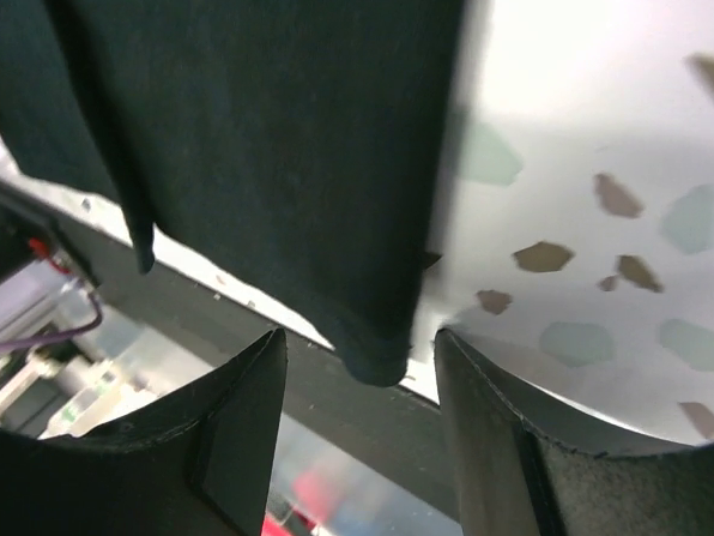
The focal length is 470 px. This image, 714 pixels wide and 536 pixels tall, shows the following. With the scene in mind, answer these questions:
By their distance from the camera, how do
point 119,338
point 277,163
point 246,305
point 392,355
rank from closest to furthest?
point 277,163, point 392,355, point 246,305, point 119,338

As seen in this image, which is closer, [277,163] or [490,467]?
[490,467]

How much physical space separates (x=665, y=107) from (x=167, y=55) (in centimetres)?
11.9

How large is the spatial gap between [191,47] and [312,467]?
0.360 m

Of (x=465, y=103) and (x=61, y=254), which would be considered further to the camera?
(x=61, y=254)

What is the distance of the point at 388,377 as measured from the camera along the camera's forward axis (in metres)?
0.172

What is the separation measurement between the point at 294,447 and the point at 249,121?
0.325m

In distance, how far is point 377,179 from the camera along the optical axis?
111mm

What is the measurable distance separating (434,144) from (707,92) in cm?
4.7

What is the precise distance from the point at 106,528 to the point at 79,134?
169 millimetres

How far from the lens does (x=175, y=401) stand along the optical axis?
0.086 m

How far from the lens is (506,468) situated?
0.074 meters

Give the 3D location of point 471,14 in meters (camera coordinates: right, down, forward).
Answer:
(0.019, -0.041, 0.077)

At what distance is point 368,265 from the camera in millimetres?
133

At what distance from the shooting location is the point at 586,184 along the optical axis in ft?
0.279

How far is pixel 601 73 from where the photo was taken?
0.233 feet

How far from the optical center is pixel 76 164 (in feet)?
0.700

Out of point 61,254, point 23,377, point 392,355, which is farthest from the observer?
point 23,377

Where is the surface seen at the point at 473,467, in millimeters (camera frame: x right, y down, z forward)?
(24, 41, 96)

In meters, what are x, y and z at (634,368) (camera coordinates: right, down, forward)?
(0.066, 0.024, 0.109)

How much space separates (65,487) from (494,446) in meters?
0.064

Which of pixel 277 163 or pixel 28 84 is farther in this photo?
pixel 28 84

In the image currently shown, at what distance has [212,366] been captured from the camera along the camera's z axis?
1.192 feet
